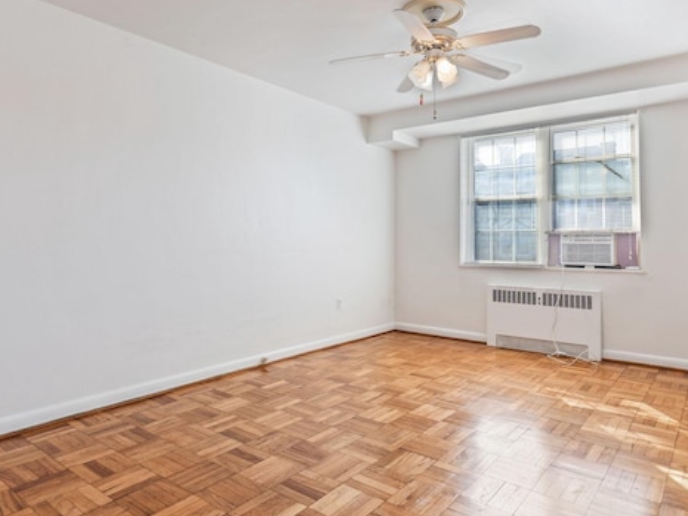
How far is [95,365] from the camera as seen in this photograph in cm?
296

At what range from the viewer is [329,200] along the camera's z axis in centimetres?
472

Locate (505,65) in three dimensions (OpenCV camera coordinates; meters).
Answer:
(1.08, -1.29, 3.13)

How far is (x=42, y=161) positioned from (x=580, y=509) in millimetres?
3209

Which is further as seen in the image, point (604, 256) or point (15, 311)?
point (604, 256)

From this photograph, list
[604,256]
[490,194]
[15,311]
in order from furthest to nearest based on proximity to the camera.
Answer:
[490,194], [604,256], [15,311]

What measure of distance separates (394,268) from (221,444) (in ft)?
11.3

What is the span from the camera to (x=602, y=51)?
330cm

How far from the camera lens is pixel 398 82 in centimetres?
400

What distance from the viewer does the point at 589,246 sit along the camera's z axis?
421 cm

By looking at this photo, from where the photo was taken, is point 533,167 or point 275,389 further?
point 533,167

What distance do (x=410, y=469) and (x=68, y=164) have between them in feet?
8.47

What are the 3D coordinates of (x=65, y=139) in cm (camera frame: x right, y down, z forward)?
(-164, -69, 285)

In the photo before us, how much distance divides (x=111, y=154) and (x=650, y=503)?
341 centimetres

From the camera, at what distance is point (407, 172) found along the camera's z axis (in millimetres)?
5471

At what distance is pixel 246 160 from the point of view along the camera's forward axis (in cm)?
390

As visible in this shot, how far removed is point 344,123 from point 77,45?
255 cm

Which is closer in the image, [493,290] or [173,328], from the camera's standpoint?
[173,328]

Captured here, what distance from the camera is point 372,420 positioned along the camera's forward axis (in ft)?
8.87

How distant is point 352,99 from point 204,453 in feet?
11.2

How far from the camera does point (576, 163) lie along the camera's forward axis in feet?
14.0

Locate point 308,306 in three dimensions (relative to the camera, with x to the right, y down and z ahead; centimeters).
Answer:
(-34, 47, 447)

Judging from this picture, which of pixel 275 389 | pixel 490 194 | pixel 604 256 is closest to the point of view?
pixel 275 389
